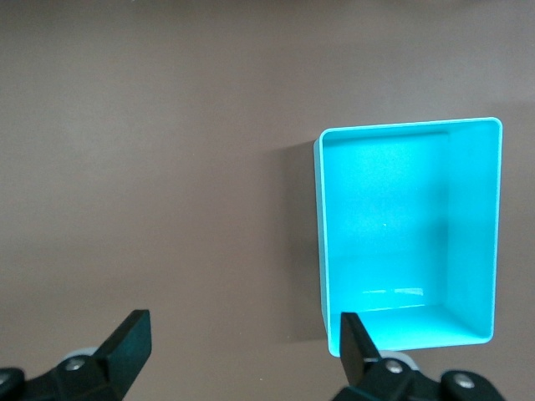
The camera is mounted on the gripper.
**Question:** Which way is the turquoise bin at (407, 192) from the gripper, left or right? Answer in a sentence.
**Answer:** To center on the turquoise bin at (407, 192), the arm must translate right.

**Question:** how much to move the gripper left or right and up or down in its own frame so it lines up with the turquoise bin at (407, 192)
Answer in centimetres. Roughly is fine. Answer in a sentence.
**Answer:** The alignment correction needed for the turquoise bin at (407, 192) in the gripper's own frame is 24 cm right and 3 cm up.

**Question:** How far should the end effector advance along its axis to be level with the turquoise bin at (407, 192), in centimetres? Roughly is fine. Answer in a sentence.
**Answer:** Ignoring sideways offset, the turquoise bin at (407, 192) is ahead of the fingertips along the tool axis by 37 cm.

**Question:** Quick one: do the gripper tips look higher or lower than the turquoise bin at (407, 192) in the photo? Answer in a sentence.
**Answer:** The gripper tips are lower in the photo.

